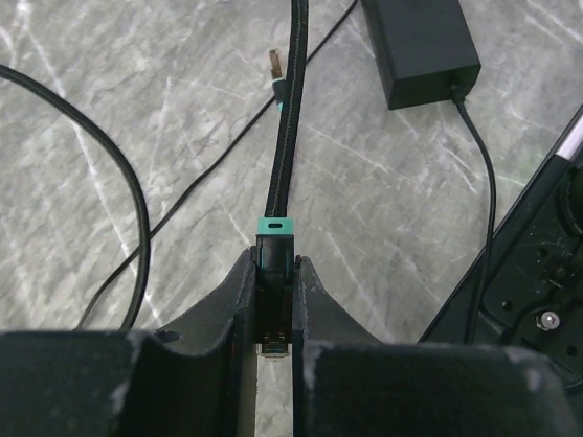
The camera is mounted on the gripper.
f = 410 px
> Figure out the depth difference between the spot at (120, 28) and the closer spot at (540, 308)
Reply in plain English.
The extra depth of the spot at (120, 28) over the spot at (540, 308) is 4.3 in.
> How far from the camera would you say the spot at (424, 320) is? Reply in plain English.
The photo places the spot at (424, 320) at a depth of 9.9 in.
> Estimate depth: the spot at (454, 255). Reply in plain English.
The scene depth at the spot at (454, 255) is 10.2 in.
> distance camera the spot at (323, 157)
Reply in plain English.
The scene depth at the spot at (323, 157) is 11.4 in.
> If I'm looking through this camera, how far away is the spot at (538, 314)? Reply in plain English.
The range from the camera to the spot at (538, 314) is 9.3 in.
